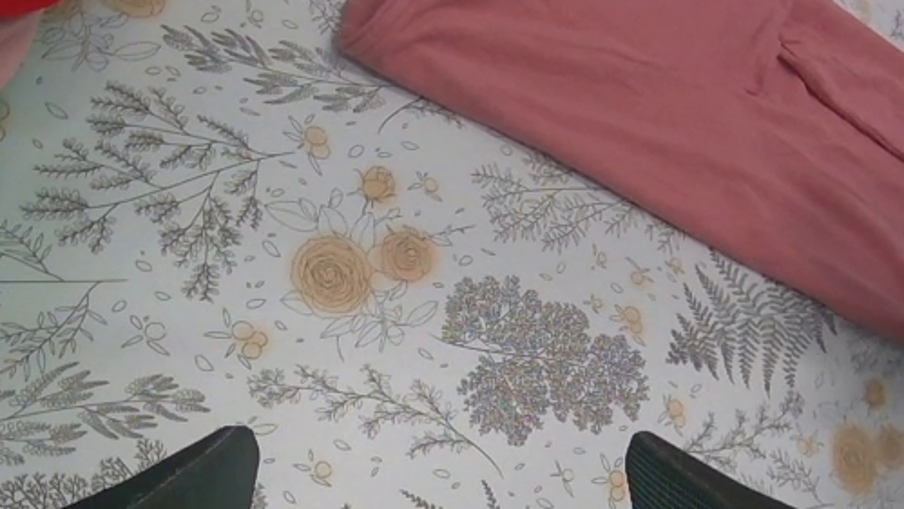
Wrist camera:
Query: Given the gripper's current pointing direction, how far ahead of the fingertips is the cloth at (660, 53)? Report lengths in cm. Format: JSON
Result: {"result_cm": 36.4}
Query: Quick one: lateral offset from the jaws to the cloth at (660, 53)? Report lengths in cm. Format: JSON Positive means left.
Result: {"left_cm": -14.0}
